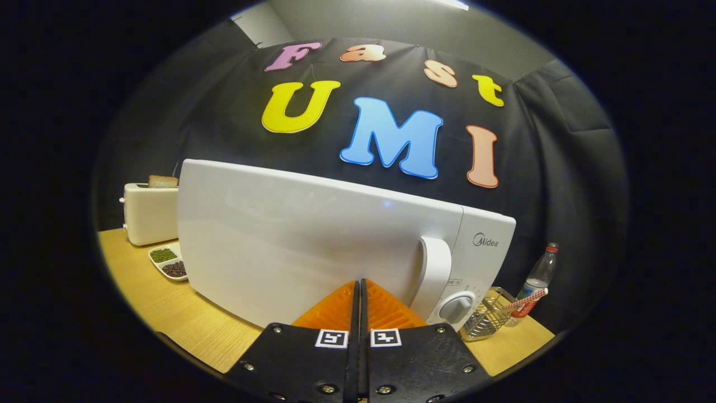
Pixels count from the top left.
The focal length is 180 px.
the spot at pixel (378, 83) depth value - 601mm.
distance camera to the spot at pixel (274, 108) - 590mm.
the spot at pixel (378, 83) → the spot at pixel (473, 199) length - 664mm.
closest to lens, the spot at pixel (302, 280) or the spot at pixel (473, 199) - The spot at pixel (302, 280).
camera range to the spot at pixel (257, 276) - 146mm.
